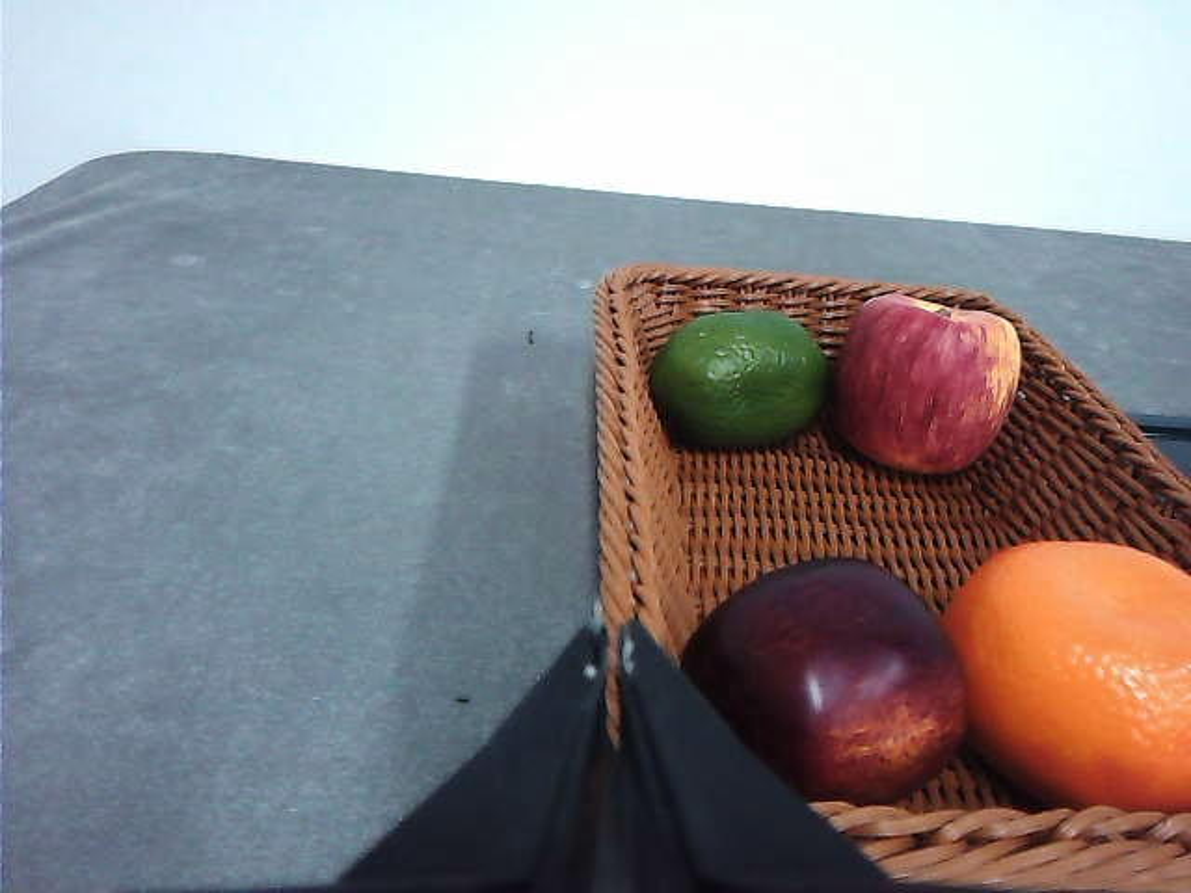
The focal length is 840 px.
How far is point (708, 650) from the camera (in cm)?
21.3
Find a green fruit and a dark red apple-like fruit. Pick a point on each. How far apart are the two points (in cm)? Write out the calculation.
Green fruit: pixel (737, 380), depth ≈ 33.7 cm
Dark red apple-like fruit: pixel (825, 661), depth ≈ 19.3 cm
Offset in the image plane ≈ 7.5 cm
Depth offset = 33.7 - 19.3 = 14.4 cm
Distance = sqrt(offset in the image plane^2 + depth offset^2) = sqrt(7.5^2 + 14.4^2) = 16.2 cm
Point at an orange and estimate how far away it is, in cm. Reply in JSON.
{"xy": [1069, 633], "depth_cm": 21.1}
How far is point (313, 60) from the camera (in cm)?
64.3
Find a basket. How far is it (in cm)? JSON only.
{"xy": [696, 521], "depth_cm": 32.4}
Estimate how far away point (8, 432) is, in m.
0.344
